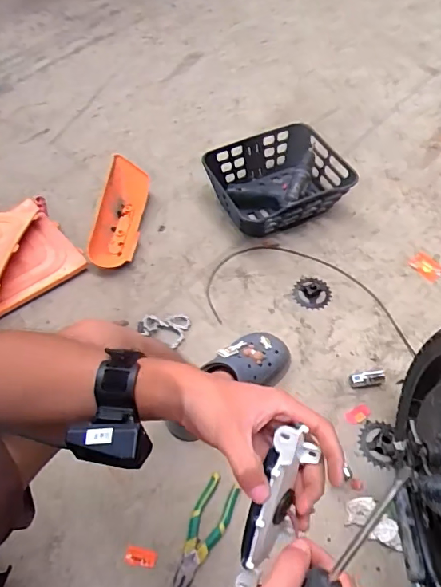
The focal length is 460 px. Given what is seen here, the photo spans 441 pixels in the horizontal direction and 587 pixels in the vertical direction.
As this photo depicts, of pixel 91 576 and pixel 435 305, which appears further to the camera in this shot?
pixel 435 305

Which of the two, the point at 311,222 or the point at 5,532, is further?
the point at 311,222

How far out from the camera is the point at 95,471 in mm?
836

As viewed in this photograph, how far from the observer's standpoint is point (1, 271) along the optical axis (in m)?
1.016

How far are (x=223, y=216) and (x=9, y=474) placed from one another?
84.1 cm

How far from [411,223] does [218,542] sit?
86.9 centimetres

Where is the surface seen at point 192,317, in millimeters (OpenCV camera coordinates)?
(-60, 52, 1002)

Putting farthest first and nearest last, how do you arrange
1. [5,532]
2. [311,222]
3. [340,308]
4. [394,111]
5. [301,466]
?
[394,111] > [311,222] > [340,308] > [5,532] > [301,466]

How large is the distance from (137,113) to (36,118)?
1.069 ft

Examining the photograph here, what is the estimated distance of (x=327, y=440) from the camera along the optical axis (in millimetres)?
359

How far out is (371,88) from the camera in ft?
4.907

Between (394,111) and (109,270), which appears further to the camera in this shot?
(394,111)

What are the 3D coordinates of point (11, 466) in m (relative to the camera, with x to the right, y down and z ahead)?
(-0.211, 0.175, 0.463)

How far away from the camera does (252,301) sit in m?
1.032

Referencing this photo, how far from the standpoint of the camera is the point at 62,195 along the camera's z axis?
128.2cm

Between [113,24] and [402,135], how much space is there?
1296 millimetres

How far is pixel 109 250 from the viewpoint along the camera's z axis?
1.123m

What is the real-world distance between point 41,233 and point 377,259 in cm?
81.7

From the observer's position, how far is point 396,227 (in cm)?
115.6

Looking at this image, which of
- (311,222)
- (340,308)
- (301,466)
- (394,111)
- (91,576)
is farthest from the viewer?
(394,111)

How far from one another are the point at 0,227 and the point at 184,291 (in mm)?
467

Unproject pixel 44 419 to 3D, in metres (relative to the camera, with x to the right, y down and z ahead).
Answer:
(-0.161, 0.115, 0.418)

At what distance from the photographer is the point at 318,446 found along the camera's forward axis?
0.368 meters
